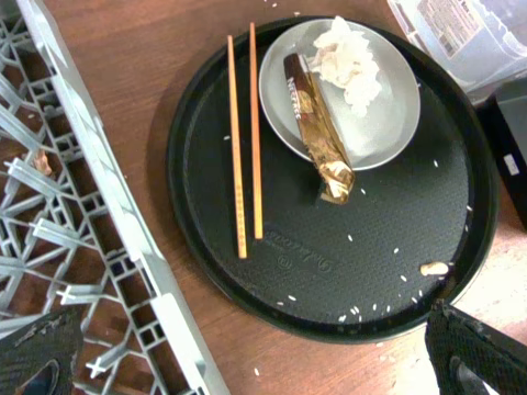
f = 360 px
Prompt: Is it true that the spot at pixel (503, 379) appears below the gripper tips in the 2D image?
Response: Yes.

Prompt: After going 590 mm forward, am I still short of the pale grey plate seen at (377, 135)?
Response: No.

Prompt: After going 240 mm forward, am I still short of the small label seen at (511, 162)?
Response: Yes.

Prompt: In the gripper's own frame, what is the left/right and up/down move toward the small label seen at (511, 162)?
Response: 28.4 cm right and 6.6 cm down.

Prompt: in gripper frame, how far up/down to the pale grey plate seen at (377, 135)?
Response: 4.2 cm down.

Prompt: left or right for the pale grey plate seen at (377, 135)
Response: Right.

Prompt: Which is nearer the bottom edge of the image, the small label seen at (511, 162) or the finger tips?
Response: The finger tips.

